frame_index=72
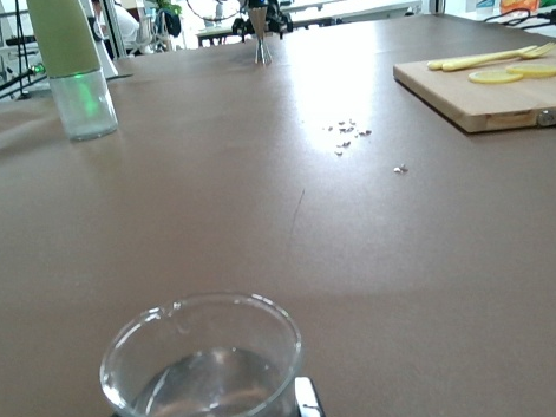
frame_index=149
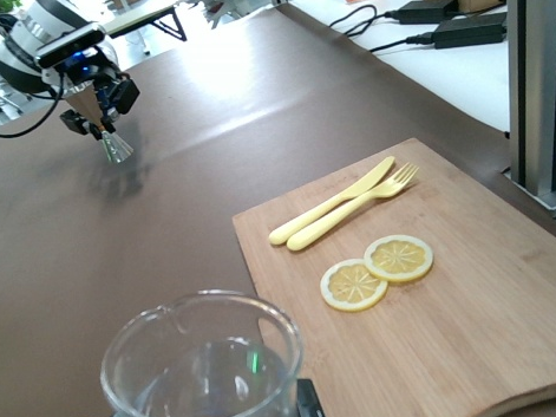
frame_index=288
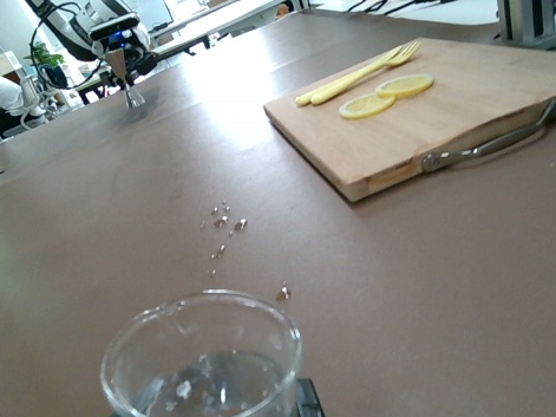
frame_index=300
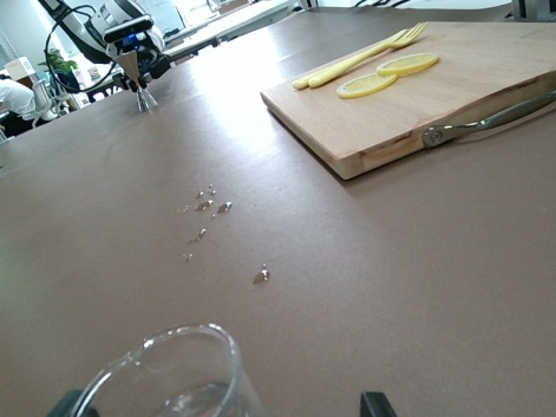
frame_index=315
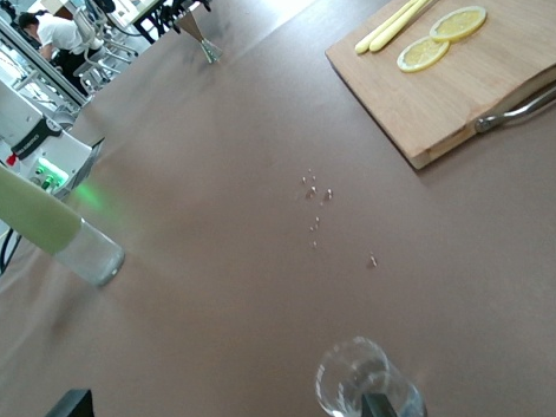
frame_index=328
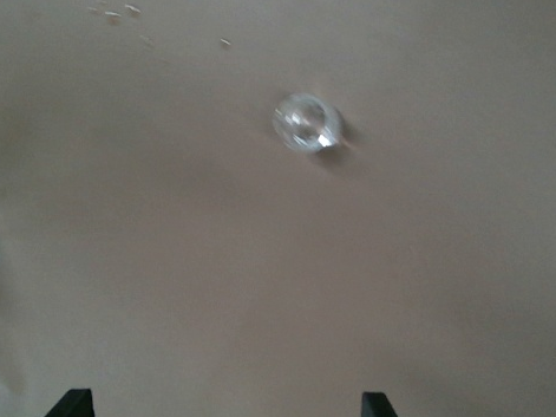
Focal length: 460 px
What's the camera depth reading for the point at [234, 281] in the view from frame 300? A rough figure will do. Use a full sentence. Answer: The camera sees the point at [234, 281] in the view from frame 300 at a depth of 26 cm.
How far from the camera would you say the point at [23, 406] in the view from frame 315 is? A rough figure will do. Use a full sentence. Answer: The depth of the point at [23, 406] in the view from frame 315 is 58 cm.
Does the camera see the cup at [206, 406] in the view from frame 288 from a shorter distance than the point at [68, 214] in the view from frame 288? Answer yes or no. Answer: yes
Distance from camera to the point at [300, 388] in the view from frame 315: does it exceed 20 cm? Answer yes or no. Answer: yes
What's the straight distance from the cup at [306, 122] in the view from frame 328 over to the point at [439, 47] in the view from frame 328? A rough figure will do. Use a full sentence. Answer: The distance of the cup at [306, 122] in the view from frame 328 from the point at [439, 47] in the view from frame 328 is about 14 cm.
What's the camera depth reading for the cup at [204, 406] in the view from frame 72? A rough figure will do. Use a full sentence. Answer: From where the picture was taken, the cup at [204, 406] in the view from frame 72 is about 14 cm away.
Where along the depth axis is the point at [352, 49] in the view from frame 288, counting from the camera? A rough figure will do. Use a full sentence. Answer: The range from the camera to the point at [352, 49] in the view from frame 288 is 82 cm.
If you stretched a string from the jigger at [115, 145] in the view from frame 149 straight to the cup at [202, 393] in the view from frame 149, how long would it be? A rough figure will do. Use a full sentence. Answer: In the real scene, the jigger at [115, 145] in the view from frame 149 and the cup at [202, 393] in the view from frame 149 are separated by 70 cm, point to point.
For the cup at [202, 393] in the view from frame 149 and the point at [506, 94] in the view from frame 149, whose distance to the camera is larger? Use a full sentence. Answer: Of the cup at [202, 393] in the view from frame 149 and the point at [506, 94] in the view from frame 149, the camera is farther from the point at [506, 94] in the view from frame 149.
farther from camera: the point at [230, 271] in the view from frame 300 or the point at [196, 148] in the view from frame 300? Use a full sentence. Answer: Ranking the point at [230, 271] in the view from frame 300 and the point at [196, 148] in the view from frame 300 by depth, the farther comes out as the point at [196, 148] in the view from frame 300.
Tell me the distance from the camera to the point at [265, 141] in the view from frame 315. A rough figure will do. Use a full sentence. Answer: In camera coordinates, the point at [265, 141] in the view from frame 315 has a depth of 66 cm.
